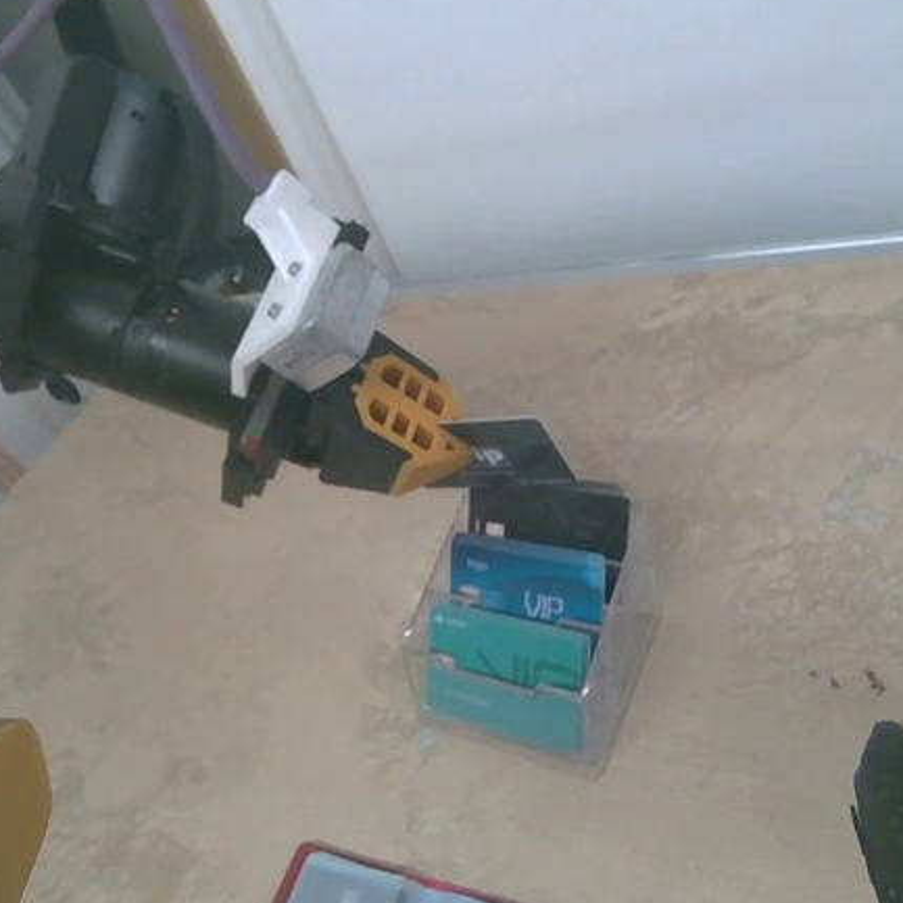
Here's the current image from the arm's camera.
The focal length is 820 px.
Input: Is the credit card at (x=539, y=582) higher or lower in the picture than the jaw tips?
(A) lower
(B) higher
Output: B
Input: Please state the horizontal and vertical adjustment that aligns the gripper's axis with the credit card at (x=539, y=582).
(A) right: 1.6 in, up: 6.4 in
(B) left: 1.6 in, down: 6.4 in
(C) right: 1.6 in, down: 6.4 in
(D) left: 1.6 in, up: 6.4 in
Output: C
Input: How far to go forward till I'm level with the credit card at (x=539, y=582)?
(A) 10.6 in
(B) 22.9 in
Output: A
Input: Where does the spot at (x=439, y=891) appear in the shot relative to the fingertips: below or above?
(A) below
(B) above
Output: A
